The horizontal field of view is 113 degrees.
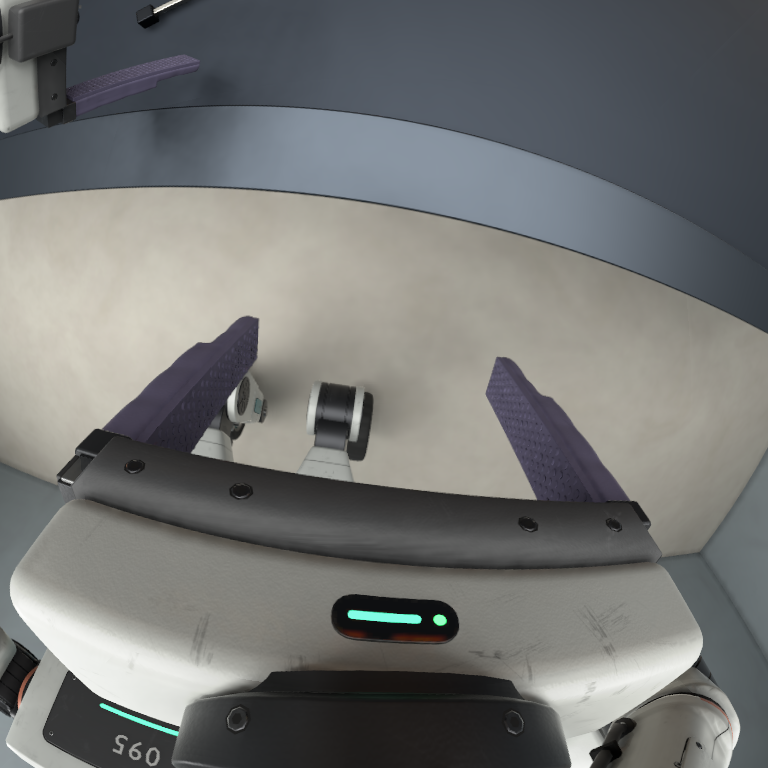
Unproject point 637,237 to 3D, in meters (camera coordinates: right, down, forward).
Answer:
(0.223, -0.129, 0.277)

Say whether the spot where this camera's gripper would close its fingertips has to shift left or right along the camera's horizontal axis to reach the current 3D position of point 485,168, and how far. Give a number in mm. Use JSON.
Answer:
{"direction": "right", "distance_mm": 81}

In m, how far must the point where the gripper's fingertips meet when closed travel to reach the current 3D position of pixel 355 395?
0.586

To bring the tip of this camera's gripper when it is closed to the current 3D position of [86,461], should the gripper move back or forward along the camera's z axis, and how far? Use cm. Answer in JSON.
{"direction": "back", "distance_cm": 13.1}

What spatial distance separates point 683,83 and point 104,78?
1.767 feet

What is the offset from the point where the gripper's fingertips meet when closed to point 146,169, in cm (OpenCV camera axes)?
(-19.3, -16.3, 4.1)

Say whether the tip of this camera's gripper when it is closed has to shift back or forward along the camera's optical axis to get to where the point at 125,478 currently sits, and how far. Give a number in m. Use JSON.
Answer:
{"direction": "back", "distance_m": 0.144}

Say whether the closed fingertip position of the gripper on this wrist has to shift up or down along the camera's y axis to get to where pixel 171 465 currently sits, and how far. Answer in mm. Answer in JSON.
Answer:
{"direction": "down", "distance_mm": 31}

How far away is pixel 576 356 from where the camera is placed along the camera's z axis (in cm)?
118.6

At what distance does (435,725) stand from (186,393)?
0.117m

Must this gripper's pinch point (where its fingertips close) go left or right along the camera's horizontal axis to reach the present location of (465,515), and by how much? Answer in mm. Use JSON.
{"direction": "right", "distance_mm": 21}

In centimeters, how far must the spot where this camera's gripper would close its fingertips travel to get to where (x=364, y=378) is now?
100.8

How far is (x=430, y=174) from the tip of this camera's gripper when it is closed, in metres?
0.156

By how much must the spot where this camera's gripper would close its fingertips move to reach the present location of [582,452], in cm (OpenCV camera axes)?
(7.5, 3.9, -8.2)

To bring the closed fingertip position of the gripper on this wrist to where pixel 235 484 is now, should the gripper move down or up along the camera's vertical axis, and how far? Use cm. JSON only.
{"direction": "down", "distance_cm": 3.4}

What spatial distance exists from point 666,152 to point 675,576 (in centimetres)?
230.2

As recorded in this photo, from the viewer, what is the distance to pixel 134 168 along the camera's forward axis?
0.809 feet

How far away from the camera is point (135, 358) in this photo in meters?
1.170

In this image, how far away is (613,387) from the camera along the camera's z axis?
4.062ft

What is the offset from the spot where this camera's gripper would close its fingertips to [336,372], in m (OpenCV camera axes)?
(-0.143, -0.021, 0.996)
